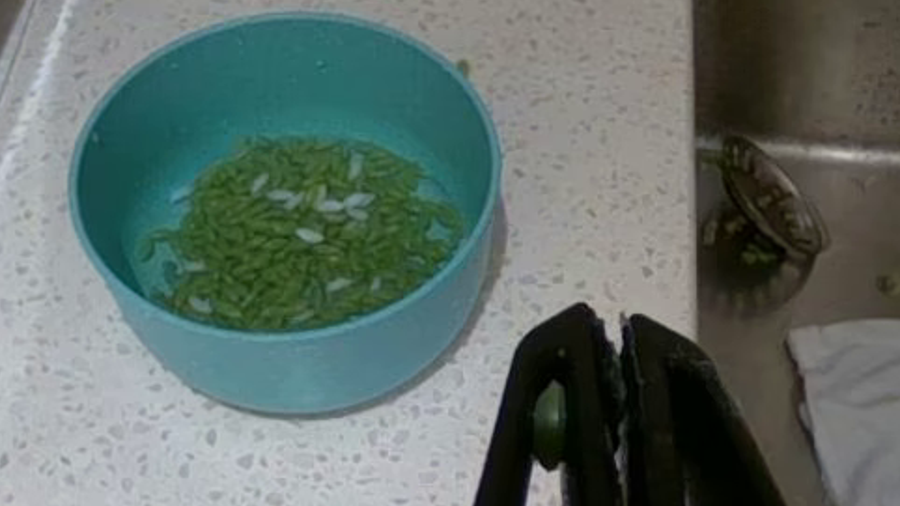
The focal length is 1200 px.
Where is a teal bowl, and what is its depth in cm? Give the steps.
Position in the image: (307, 73)
Opposite edges: (71, 213), (497, 213)
Span in the image = 497 - 71 = 426 px
True span ≈ 11.6 cm
Distance from the camera = focal length × true span / span in the image = 1200 × 11.6 / 426 = 32.7 cm
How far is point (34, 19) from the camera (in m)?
0.415
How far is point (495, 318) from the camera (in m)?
0.357
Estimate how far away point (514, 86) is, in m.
0.406
